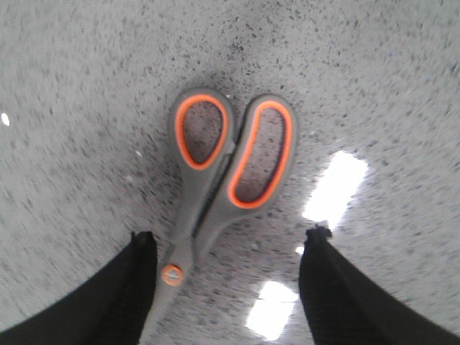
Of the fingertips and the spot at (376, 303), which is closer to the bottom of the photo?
the spot at (376, 303)
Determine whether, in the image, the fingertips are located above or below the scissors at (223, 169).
below
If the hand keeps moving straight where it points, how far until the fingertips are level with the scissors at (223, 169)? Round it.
roughly 0.10 m
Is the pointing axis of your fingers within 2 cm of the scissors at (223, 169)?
yes
